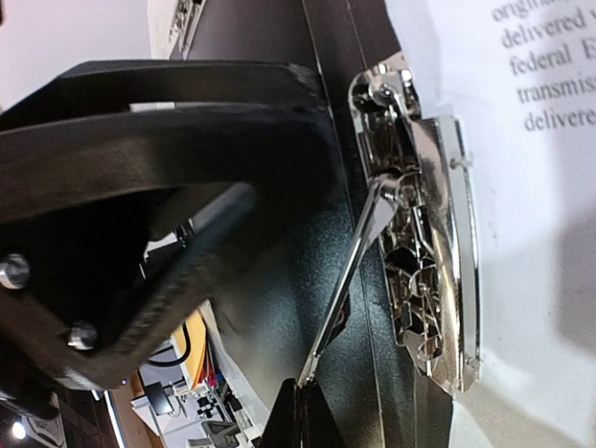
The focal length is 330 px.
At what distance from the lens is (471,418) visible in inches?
3.06

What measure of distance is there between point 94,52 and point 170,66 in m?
0.435

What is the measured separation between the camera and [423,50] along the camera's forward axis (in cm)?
6.4

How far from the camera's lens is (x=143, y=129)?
43mm

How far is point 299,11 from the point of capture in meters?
0.093

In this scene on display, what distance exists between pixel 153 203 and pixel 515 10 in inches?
4.08

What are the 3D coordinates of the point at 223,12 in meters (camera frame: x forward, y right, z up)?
(0.146, -0.039, 0.112)

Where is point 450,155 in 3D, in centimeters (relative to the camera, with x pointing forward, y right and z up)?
(6.5, 3.3, 1.5)

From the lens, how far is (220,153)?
0.154 feet

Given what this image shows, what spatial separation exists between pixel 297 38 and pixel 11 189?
97 mm

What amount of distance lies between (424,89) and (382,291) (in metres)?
0.059

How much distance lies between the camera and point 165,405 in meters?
3.122

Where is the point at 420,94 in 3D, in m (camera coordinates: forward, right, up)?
(0.069, 0.029, 0.030)

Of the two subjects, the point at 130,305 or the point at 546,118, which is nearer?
the point at 546,118

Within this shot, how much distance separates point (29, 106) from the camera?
0.220 ft

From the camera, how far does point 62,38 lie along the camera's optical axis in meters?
0.324

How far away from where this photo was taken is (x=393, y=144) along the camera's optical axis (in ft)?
0.251

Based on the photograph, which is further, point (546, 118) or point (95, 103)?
point (95, 103)

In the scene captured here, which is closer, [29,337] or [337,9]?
[29,337]

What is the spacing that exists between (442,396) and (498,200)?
0.066m
